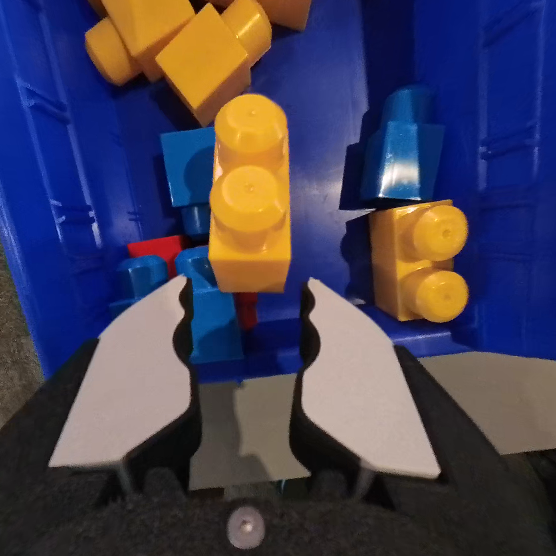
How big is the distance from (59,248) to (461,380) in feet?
0.87

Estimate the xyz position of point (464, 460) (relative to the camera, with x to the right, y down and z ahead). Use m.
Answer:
(0.036, 0.037, 0.064)

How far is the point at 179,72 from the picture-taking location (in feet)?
0.56

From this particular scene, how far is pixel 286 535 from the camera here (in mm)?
46

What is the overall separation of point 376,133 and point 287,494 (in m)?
0.45

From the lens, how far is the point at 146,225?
211mm

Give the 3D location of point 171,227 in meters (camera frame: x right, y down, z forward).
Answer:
(-0.072, -0.032, 0.212)

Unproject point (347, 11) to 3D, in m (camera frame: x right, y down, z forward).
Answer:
(0.037, -0.149, 0.202)

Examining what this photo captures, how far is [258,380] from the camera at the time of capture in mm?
233

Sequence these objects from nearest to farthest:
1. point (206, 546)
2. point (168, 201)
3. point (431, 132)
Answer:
1. point (206, 546)
2. point (431, 132)
3. point (168, 201)

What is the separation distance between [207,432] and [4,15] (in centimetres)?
25.4

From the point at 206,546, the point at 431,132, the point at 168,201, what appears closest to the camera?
the point at 206,546

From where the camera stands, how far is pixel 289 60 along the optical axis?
0.20 m

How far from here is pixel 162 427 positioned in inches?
2.48

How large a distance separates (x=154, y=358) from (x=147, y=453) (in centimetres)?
2.7

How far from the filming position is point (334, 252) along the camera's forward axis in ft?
0.72

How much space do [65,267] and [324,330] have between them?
116mm

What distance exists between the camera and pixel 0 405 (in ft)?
3.32

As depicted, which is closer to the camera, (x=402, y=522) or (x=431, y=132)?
(x=402, y=522)

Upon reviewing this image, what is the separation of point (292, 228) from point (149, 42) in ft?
0.41

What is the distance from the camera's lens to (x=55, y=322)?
12.4 cm
